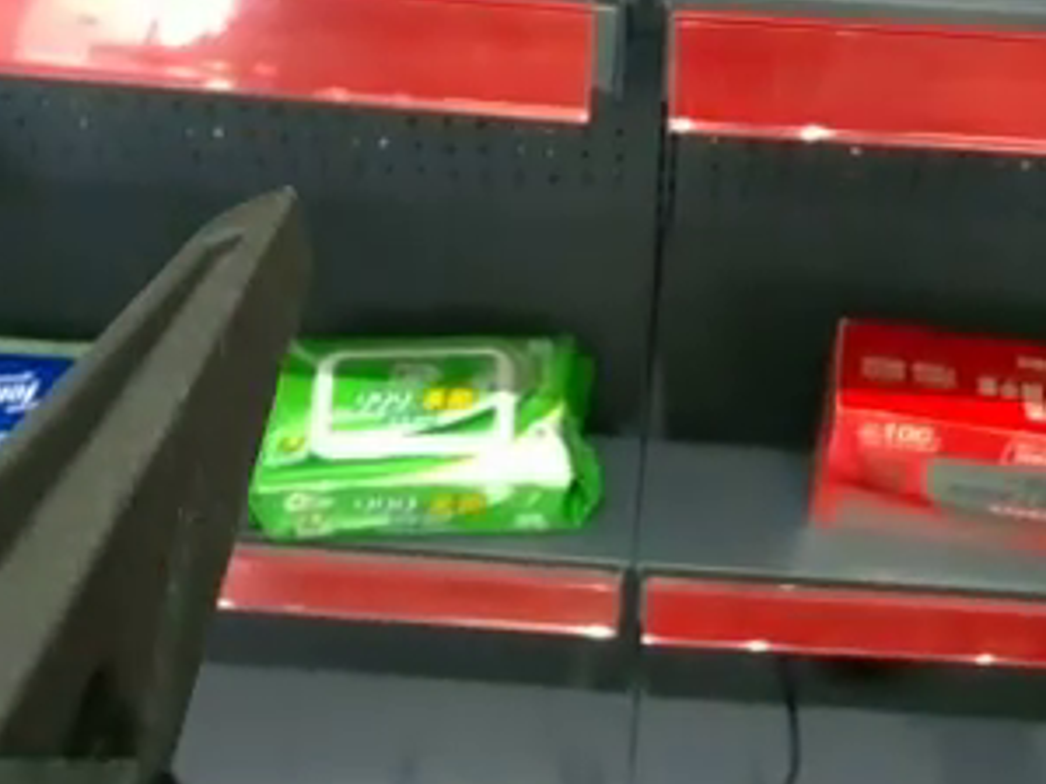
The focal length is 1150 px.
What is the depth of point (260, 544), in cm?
62.0
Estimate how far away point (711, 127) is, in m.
0.374
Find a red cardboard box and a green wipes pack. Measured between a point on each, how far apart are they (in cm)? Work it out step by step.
Red cardboard box: pixel (991, 428), depth ≈ 60.6 cm
Green wipes pack: pixel (425, 432), depth ≈ 62.4 cm
Offset in the image plane ≈ 30.3 cm
Depth offset = 62.4 − 60.6 = 1.8 cm
Straight-line distance = √(offset in the image plane² + depth offset²) = √(30.3² + 1.8²) = 30.4 cm
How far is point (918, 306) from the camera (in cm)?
76.0
